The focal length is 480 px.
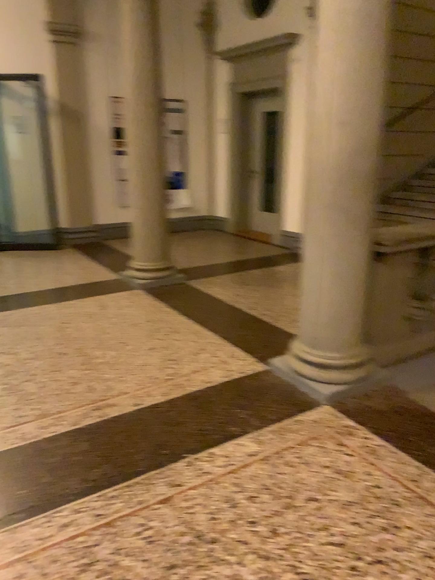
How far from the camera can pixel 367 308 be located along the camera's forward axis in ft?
9.23

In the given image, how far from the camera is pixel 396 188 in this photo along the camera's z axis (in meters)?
2.58

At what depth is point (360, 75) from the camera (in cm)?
246

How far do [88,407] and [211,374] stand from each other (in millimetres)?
805

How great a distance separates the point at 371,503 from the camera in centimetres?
201

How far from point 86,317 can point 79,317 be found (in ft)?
0.20

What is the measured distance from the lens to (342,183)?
2619 mm

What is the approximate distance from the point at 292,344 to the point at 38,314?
2.29 meters

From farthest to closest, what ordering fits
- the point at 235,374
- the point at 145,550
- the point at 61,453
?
the point at 235,374 > the point at 61,453 > the point at 145,550

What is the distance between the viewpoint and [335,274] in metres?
2.76

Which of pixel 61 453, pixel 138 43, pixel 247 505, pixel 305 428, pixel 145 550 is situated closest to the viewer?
pixel 145 550

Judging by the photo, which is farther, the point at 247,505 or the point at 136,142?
the point at 136,142

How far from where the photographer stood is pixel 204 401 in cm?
281

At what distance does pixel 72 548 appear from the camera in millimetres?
1798

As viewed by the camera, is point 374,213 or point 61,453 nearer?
point 61,453

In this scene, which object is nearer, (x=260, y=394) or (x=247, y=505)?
(x=247, y=505)

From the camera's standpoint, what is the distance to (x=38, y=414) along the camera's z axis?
2.69 meters

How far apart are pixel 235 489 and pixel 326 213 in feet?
4.97

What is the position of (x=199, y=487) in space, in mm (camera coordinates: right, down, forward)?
(-75, 891, 2109)

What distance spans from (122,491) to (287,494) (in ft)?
2.34

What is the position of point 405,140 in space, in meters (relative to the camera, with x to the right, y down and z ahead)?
(0.98, -0.74, 2.49)

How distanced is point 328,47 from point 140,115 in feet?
8.71

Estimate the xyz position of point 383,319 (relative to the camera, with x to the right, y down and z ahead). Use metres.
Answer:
(0.98, 0.21, 2.83)
